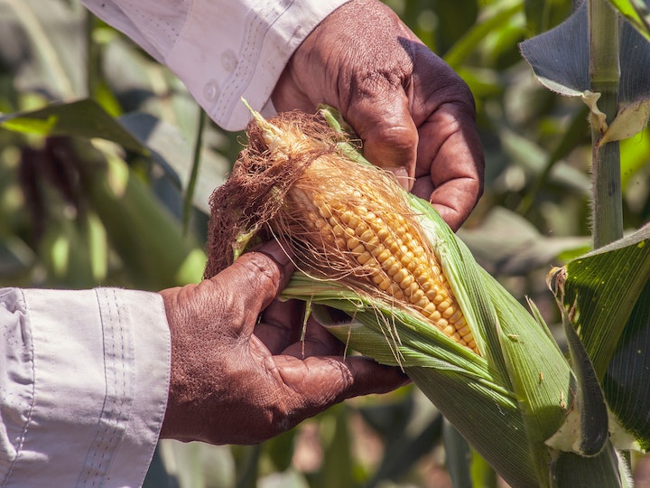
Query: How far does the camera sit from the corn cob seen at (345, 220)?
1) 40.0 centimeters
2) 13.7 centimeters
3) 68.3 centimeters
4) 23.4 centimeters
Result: 3
